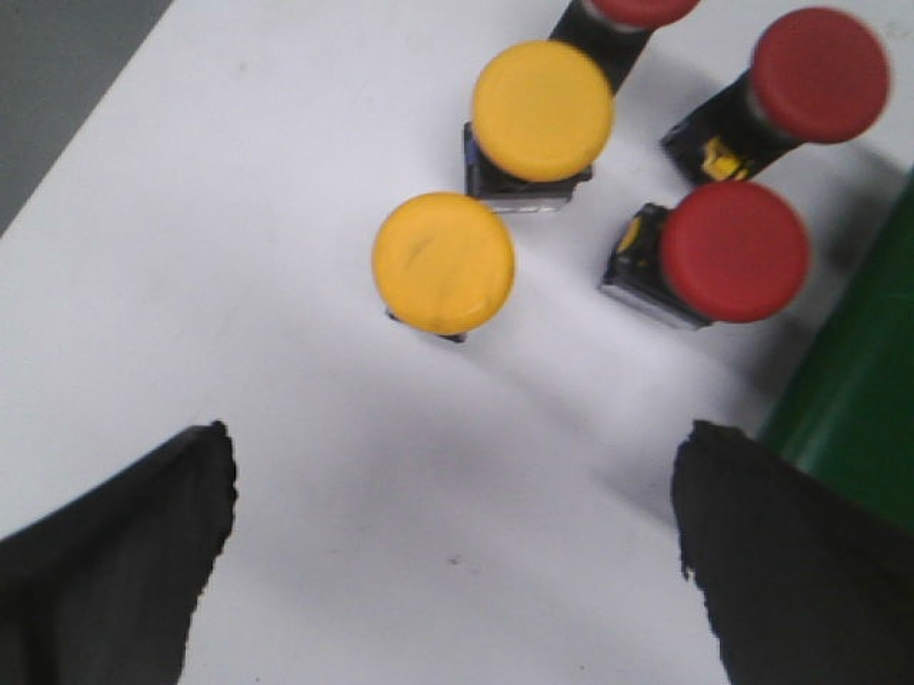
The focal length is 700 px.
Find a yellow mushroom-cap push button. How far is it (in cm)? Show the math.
Position in the image: (443, 257)
Edge pixels: (375, 240), (512, 286)
Size in the image = √((512 - 375)² + (286 - 240)²) = 145 px
Physical size ≈ 3.8 cm
Depth = focal length · physical size / size in the image = 700 · 3.8 / 145 = 18.3 cm
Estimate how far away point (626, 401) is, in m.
0.25
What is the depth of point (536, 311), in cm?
25.5
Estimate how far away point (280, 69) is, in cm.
25.8
